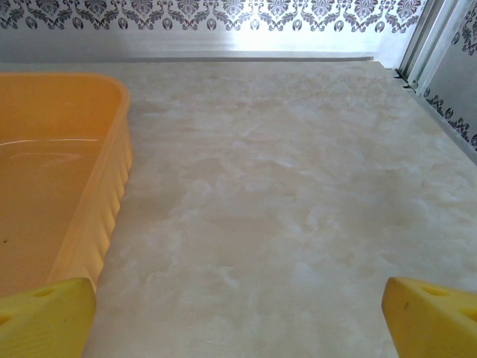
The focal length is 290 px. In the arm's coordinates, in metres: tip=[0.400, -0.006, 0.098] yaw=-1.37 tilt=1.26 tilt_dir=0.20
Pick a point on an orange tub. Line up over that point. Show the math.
Orange tub: at (67, 154)
Where the gripper would land: below the picture
Gap right in the picture ≈ -0.152 m
Gap up in the picture ≈ 0.162 m
Picture right, in the arm's axes = (cos(yaw), sin(yaw)) = (cos(-1.37), sin(-1.37)) = (0.199, -0.980)
Picture up, in the arm's axes = (-sin(yaw), cos(yaw)) = (0.980, 0.199)
Move = gap right · picture right + gap up · picture up = -0.152 · (0.199, -0.980) + 0.162 · (0.980, 0.199) = (0.129, 0.181) m
Target = tip + move = (0.400, -0.006) + (0.129, 0.181) = (0.529, 0.175) m
Length of the move = √(0.129² + 0.181²) = 0.222 m
Lined up already (within 0.02 m)? 0.222 ≥ 0.02, so no
